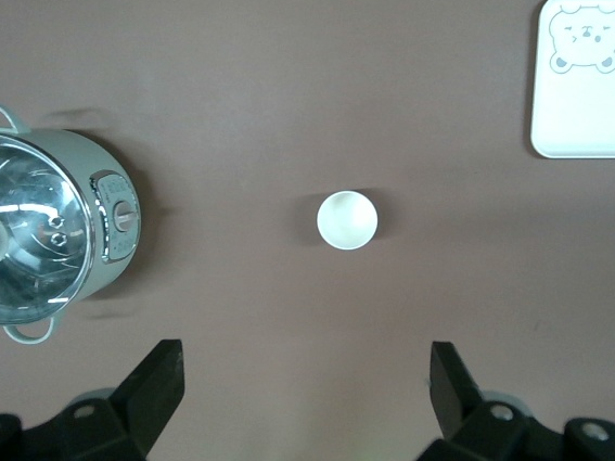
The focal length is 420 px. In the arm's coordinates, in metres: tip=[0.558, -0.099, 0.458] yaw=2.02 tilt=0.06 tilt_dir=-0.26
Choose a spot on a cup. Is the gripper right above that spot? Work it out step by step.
Cup: at (347, 217)
Going straight down, the gripper lands at: (336, 214)
Gap right in the picture ~ 0.014 m
Gap up in the picture ~ -0.005 m
Picture right, in the arm's axes = (cos(yaw), sin(yaw)) = (cos(2.02), sin(2.02)) = (-0.434, 0.901)
Picture up, in the arm's axes = (-sin(yaw), cos(yaw)) = (-0.901, -0.434)
Move = gap right * picture right + gap up * picture up = 0.014 * (-0.434, 0.901) + (-0.005) * (-0.901, -0.434) = (-0.002, 0.015) m
Target = tip + move = (0.558, -0.099) + (-0.002, 0.015) = (0.556, -0.084) m
Length of the move = sqrt((-0.002)**2 + 0.015**2) = 0.015 m
Lined up (within 0.02 m)? 0.015 < 0.02, so yes
